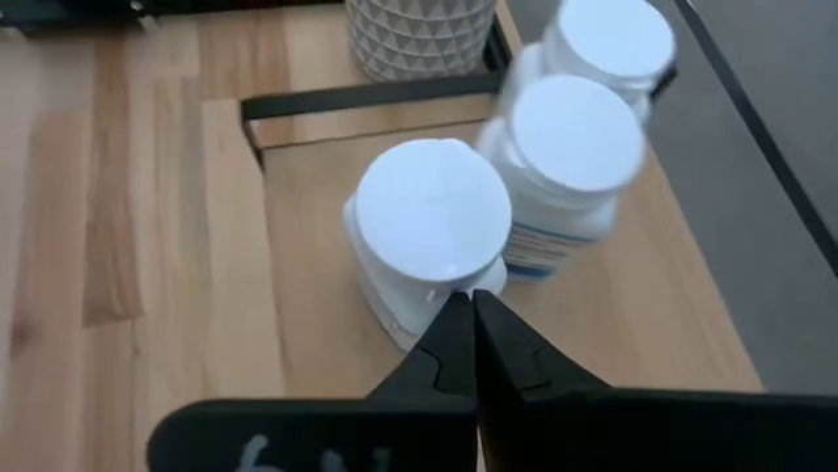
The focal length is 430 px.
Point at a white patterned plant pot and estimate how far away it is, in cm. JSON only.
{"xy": [419, 32], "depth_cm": 32.9}
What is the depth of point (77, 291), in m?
0.305
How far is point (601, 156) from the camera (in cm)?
11.6
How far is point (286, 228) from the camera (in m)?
0.186
